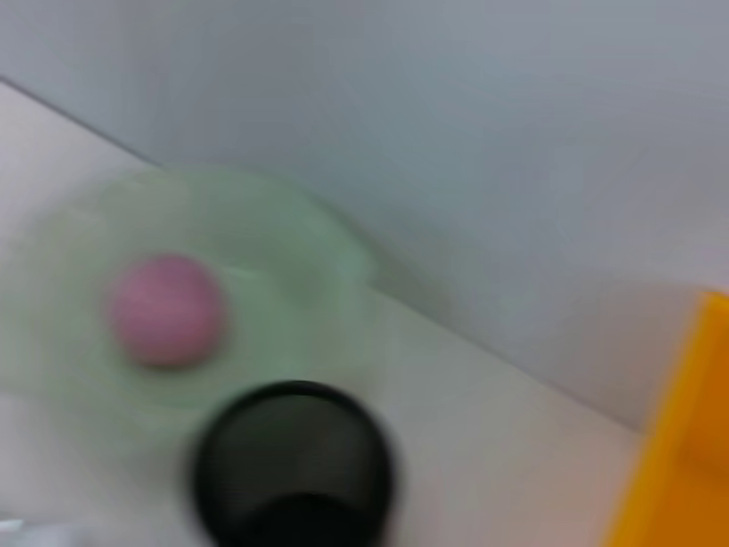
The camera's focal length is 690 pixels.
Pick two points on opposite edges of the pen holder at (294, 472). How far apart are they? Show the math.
Physical size: about 7.8 cm
Opposite edges: (194, 463), (392, 463)
Size in pixels = 392 - 194 = 198 px
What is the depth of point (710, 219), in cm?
30.1
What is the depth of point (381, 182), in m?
0.404
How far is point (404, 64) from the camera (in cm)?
34.0
